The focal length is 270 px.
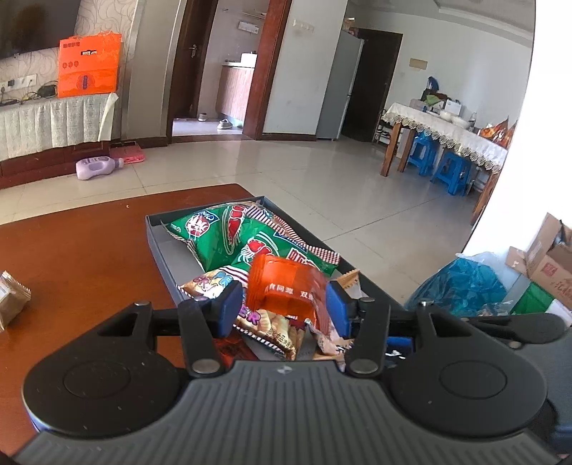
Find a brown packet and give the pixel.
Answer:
(12, 299)

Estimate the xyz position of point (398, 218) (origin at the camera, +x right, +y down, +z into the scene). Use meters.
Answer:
(0.780, -0.039, 1.723)

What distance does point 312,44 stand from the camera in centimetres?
240.9

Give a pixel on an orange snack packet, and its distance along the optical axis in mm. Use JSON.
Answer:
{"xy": [286, 290], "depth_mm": 129}

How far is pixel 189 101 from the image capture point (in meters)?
3.164

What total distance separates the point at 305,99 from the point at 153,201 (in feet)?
9.264

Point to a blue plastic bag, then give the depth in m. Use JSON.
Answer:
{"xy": [461, 286], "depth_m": 0.732}

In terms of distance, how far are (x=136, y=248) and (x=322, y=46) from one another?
3.076 metres

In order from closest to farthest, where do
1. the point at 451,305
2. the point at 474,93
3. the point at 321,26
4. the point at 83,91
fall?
the point at 451,305, the point at 83,91, the point at 321,26, the point at 474,93

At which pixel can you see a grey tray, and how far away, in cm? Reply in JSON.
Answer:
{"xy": [157, 246], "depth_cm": 24.0}

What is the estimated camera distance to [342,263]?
11.44 inches

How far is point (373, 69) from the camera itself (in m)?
3.785

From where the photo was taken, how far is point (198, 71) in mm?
2949

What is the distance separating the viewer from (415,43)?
315.3 centimetres

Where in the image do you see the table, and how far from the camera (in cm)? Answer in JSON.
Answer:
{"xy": [89, 250], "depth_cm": 25.7}

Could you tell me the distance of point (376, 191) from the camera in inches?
82.53

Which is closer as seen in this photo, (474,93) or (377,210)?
(377,210)

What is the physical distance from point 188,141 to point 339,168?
1.432m

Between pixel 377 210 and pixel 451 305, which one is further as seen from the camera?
pixel 377 210

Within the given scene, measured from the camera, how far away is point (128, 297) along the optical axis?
0.736ft

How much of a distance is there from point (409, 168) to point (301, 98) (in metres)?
1.704

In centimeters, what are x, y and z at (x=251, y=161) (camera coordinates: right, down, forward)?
(-26.9, -49.6, 205.8)
